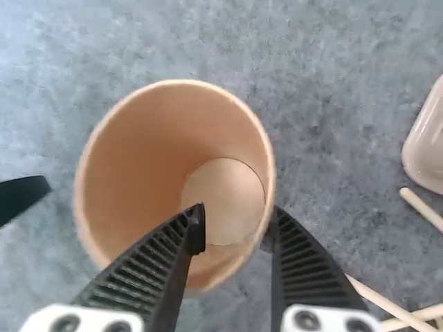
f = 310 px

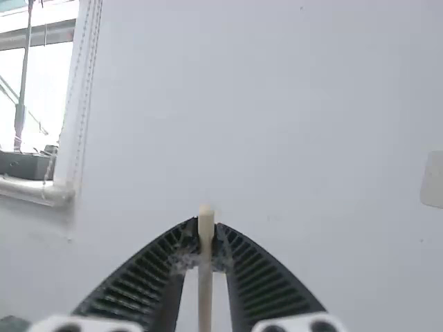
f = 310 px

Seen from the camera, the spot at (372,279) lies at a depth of 35.4 cm.
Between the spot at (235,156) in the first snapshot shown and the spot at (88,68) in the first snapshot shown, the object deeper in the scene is the spot at (88,68) in the first snapshot shown.
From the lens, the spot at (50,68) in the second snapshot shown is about 62.3 cm away.
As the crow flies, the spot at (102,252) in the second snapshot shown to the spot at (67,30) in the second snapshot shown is 43.1 cm.
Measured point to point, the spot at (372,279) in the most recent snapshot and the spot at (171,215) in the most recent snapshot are 28.0 cm apart.
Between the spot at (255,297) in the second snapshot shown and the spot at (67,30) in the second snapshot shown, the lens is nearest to the spot at (255,297) in the second snapshot shown.
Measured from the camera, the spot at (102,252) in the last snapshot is 53.2 cm away.
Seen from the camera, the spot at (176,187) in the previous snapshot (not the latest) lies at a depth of 18.8 cm.
